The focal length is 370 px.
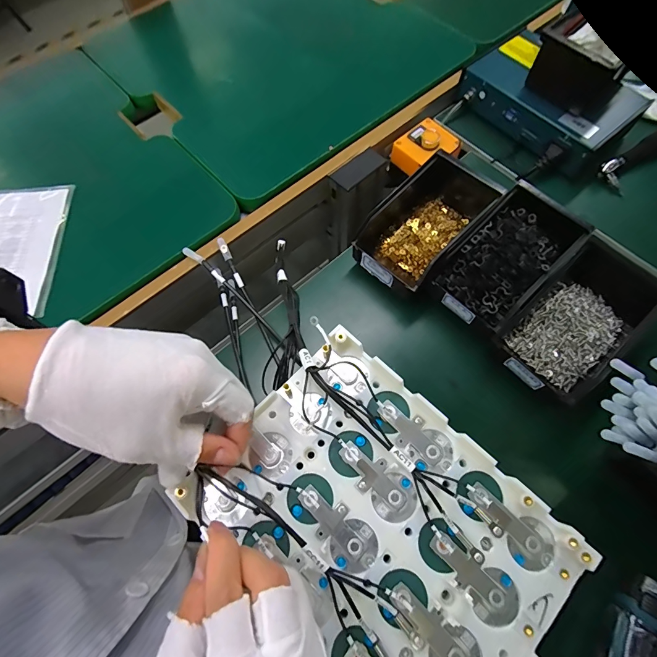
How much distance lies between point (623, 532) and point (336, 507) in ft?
1.04

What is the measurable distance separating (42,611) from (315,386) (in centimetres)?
25.6

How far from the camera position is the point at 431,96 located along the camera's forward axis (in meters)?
0.59

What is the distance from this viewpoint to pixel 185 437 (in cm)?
21.9

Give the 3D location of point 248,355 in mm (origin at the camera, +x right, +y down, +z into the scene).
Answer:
(-100, 35, 467)

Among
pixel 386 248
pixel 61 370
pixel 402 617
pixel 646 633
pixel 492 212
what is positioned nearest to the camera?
pixel 61 370

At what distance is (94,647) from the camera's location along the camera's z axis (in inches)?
10.54

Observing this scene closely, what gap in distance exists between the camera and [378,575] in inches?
9.59

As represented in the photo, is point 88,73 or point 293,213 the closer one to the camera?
point 293,213

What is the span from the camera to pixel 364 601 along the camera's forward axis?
0.765ft

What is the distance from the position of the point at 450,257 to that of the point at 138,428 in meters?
0.37

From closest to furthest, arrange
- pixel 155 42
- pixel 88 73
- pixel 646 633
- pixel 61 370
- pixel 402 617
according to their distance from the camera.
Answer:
pixel 61 370 → pixel 402 617 → pixel 646 633 → pixel 88 73 → pixel 155 42

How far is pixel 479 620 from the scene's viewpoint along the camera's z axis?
9.27 inches

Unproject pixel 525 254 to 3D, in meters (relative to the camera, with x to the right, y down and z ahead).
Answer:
(0.227, -0.085, 0.429)

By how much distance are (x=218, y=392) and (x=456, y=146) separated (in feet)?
1.66

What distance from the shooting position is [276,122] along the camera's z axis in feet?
3.31

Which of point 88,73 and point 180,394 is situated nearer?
point 180,394

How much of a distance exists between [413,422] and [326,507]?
0.09 meters

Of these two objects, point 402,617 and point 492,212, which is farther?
point 492,212

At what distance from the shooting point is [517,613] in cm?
23.4

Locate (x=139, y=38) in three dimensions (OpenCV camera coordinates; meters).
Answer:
(-0.353, -0.542, 0.703)

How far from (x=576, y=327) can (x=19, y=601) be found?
55.8 cm

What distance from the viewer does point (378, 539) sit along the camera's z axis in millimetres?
252
